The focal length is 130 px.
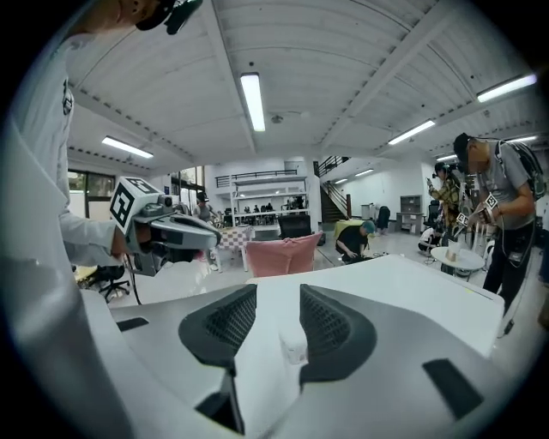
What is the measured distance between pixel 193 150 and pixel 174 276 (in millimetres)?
3471

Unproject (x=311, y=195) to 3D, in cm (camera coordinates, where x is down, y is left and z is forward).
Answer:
(-82.5, -107.4, 392.6)

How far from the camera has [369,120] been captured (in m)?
2.190

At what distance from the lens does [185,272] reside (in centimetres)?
245.4

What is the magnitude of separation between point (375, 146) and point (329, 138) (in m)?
2.003

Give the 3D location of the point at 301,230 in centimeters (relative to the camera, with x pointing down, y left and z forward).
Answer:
(12.5, -38.6, 204.4)

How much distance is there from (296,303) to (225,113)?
3.101 meters

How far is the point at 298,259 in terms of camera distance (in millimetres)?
1036

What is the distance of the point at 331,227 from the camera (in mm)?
5245

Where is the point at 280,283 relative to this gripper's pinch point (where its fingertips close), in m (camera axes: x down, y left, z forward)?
(0.200, -0.019, 0.404)

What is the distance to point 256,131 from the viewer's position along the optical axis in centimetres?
282.2

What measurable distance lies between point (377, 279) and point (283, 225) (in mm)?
1709

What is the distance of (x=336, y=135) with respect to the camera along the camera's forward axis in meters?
2.687

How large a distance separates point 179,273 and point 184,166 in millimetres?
3484

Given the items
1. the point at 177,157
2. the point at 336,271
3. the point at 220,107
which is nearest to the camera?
the point at 336,271

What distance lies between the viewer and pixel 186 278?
7.251 ft

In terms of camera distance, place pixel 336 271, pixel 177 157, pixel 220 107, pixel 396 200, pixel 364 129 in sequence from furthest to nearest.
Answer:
pixel 396 200 > pixel 177 157 > pixel 364 129 > pixel 220 107 > pixel 336 271

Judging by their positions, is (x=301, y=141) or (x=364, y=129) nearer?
(x=364, y=129)

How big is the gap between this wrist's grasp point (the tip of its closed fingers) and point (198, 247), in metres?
0.138

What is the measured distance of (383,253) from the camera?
224.5 cm

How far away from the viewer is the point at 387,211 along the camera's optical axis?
3.710 meters

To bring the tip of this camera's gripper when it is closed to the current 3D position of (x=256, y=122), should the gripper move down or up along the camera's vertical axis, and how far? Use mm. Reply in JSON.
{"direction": "up", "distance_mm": 1817}

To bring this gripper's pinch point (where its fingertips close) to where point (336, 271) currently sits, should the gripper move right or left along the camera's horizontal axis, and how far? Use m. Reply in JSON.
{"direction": "right", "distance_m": 0.280}

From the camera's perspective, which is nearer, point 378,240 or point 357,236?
point 357,236

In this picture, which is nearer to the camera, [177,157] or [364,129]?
[364,129]

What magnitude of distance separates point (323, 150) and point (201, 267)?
4.780 m

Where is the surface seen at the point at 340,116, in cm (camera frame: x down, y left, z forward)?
(-232.1, -137.0, 220.7)
